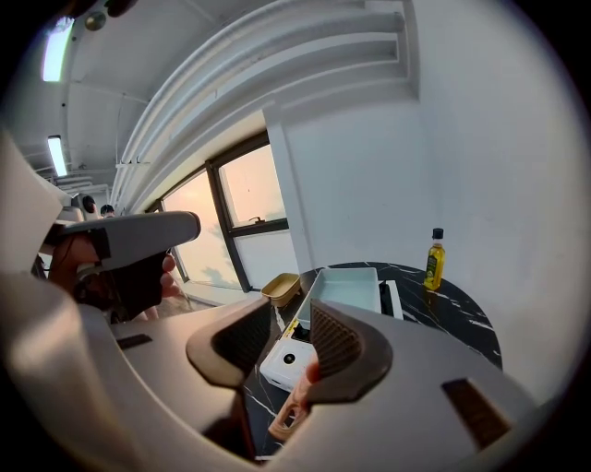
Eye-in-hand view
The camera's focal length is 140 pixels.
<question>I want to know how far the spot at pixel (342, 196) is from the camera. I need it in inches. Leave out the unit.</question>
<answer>33.5</answer>
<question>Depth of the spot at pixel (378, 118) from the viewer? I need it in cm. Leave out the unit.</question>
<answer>63.8</answer>
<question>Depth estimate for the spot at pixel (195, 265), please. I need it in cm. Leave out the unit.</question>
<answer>217.6</answer>
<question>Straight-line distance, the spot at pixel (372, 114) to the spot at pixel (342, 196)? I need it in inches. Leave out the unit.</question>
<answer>22.5</answer>
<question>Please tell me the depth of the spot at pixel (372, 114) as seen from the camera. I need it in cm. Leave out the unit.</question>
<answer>64.2</answer>
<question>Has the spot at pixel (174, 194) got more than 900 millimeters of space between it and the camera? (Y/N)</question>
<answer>Y</answer>
